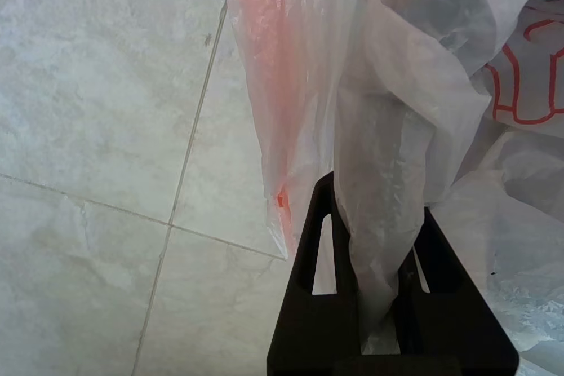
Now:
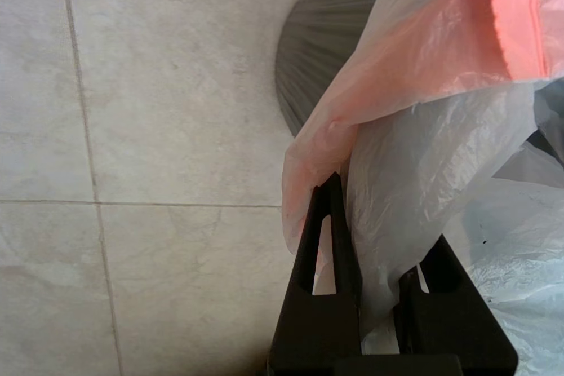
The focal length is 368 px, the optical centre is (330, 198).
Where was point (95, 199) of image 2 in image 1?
[169, 222]
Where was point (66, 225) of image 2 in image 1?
[137, 236]
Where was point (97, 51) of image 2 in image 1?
[218, 105]
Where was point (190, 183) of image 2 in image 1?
[254, 230]
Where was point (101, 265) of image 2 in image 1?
[153, 278]
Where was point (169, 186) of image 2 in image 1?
[235, 228]
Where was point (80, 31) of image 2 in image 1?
[210, 87]
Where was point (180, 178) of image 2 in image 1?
[247, 224]
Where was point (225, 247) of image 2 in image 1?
[264, 294]
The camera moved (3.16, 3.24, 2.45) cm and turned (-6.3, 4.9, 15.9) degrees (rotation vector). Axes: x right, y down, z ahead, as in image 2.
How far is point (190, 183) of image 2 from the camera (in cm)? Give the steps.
Same point in image 1: (254, 230)
Lens distortion: small
Without the rotation = (254, 230) rotated by (6.3, -4.9, -15.9) degrees = (228, 214)
Parallax in x = 228 - 190 = 38 px
Pixels from centre = 228 - 330 = -102 px
Depth = (focal length * move right - pixels from centre * move ahead) / parallax = (368 * 3.16 - (-102) * 2.45) / 38 = (1162.88 - (-249.9)) / 38 = 1412.78 / 38 = 37.2 cm
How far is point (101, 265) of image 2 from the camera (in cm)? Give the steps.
Same point in image 1: (153, 278)
Lens distortion: small
Without the rotation = (153, 278) rotated by (6.3, -4.9, -15.9) degrees = (142, 290)
Parallax in x = 142 - 101 = 41 px
Pixels from centre = 142 - 330 = -188 px
Depth = (focal length * move right - pixels from centre * move ahead) / parallax = (368 * 3.16 - (-188) * 2.45) / 41 = (1162.88 - (-460.6)) / 41 = 1623.48 / 41 = 39.6 cm
